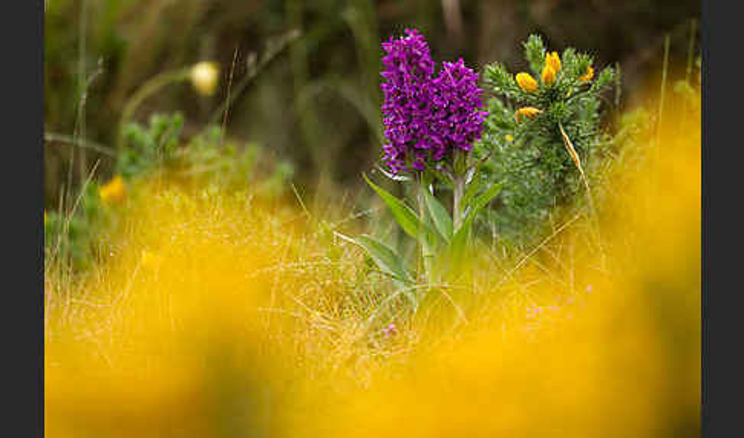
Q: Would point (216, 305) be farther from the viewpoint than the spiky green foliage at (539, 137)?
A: No
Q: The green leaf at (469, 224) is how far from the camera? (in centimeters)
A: About 70.4 cm
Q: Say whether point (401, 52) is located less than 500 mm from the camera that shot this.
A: No
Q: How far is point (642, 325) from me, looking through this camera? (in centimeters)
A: About 60.6 cm
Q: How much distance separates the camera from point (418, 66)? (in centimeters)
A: About 70.8 cm
